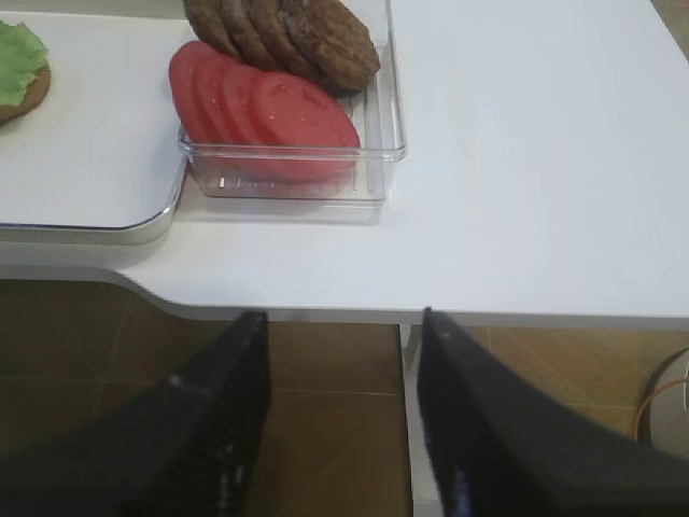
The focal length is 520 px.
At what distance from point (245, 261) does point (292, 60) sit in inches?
5.64

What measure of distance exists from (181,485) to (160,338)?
3.755ft

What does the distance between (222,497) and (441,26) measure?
1.544 ft

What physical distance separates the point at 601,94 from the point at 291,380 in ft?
2.770

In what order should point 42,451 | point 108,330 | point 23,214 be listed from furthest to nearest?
point 108,330
point 23,214
point 42,451

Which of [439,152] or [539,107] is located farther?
[539,107]

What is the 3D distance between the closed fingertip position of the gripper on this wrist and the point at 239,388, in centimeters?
3.3

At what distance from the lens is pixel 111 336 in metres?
1.126

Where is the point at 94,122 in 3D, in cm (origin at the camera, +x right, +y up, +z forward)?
(-17.8, 8.4, 37.3)

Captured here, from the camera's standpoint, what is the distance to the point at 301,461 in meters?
1.003

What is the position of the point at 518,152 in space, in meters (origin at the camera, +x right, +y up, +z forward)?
(0.125, 0.066, 0.387)

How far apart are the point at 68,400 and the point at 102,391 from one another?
6.4 centimetres

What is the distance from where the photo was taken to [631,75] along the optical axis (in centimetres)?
45.0

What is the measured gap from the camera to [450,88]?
0.426 meters

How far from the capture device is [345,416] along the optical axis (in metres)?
1.057

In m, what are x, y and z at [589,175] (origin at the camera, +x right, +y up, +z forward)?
(0.173, 0.048, 0.378)

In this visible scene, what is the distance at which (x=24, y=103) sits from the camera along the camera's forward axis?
0.362 m

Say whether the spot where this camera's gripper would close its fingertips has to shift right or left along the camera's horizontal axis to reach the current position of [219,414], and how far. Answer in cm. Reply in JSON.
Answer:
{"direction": "left", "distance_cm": 1.9}

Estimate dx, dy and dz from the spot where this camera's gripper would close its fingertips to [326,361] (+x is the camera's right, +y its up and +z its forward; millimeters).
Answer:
(-44, -222, 1007)

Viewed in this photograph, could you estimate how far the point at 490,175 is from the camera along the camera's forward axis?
372 mm

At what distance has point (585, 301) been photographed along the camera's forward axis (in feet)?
1.034

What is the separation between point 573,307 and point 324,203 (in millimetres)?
165

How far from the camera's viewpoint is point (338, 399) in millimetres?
1077

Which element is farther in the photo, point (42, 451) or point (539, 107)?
point (539, 107)

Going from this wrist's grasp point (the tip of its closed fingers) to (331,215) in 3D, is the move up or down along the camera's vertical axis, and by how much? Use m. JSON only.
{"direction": "up", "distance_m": 0.050}

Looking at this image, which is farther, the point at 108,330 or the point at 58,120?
the point at 108,330

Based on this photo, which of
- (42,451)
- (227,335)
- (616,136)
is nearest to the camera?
(42,451)
